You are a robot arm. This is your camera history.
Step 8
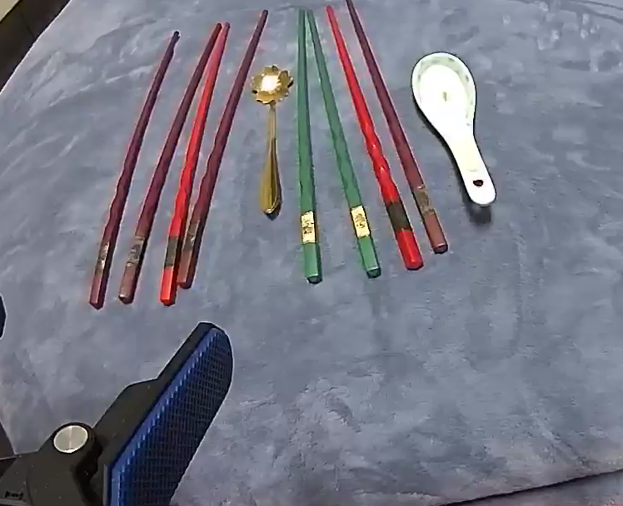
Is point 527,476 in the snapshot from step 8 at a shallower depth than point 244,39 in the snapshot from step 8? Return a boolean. true
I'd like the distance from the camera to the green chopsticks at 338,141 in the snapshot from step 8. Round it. 30 cm
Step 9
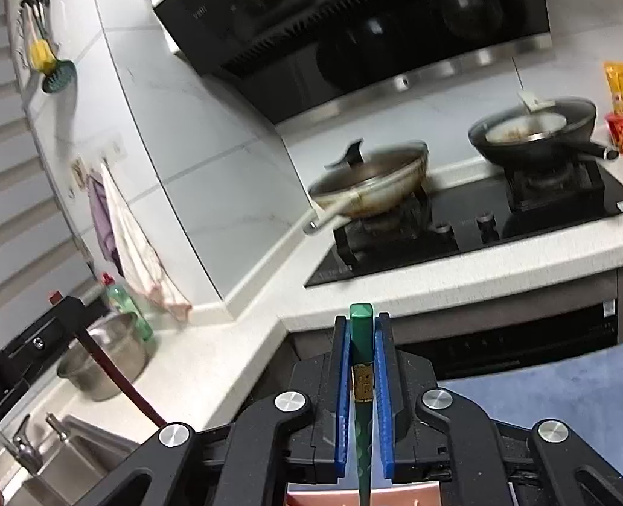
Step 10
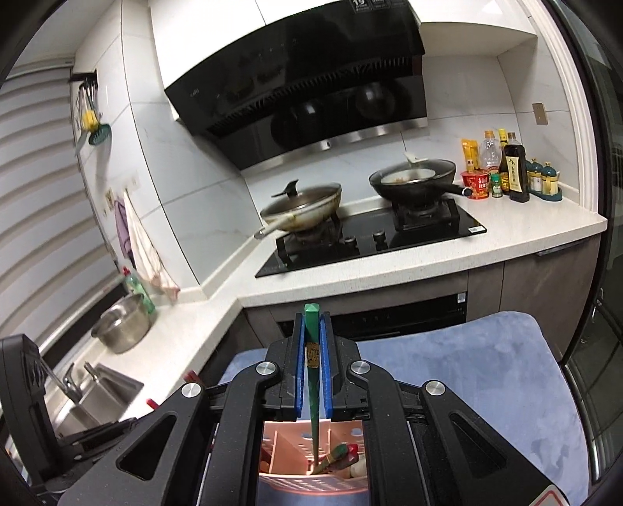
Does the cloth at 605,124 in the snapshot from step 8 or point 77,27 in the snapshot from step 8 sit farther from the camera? point 77,27 in the snapshot from step 8
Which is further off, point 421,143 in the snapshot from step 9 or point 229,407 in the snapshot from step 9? point 421,143 in the snapshot from step 9
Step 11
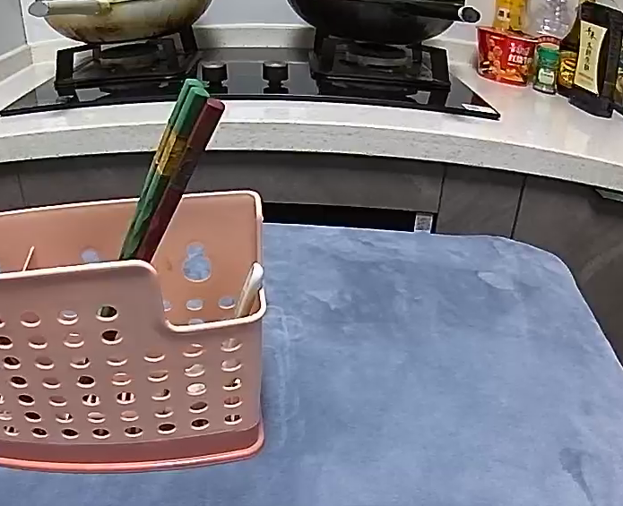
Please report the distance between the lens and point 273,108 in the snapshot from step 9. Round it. 109 cm
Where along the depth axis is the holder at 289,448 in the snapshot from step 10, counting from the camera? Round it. 23 cm
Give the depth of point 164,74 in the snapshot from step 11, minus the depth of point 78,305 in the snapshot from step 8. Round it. 60 cm
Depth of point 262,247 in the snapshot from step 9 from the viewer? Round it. 103 cm
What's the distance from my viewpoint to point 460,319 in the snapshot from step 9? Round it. 65 cm
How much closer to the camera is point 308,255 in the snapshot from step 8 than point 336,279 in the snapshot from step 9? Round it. 57 cm
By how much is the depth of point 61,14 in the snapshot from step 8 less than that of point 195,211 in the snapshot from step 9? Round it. 36 cm
